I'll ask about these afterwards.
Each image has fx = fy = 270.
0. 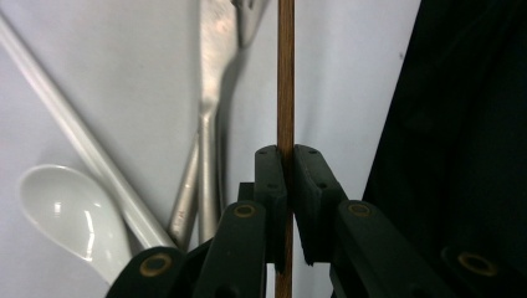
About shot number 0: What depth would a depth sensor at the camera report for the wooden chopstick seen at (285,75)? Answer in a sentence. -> It's about 89 mm away.
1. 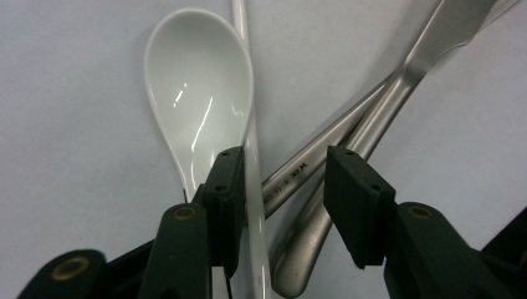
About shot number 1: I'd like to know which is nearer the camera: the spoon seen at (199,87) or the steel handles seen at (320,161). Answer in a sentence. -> Pretty sure it's the spoon.
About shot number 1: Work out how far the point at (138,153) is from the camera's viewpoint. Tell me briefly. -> Maybe 117 mm.
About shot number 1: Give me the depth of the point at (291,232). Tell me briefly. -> About 121 mm from the camera.
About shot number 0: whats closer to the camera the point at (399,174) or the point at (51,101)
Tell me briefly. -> The point at (51,101), by the look of it.
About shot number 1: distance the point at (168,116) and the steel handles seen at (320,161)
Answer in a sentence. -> I'd say 69 mm.
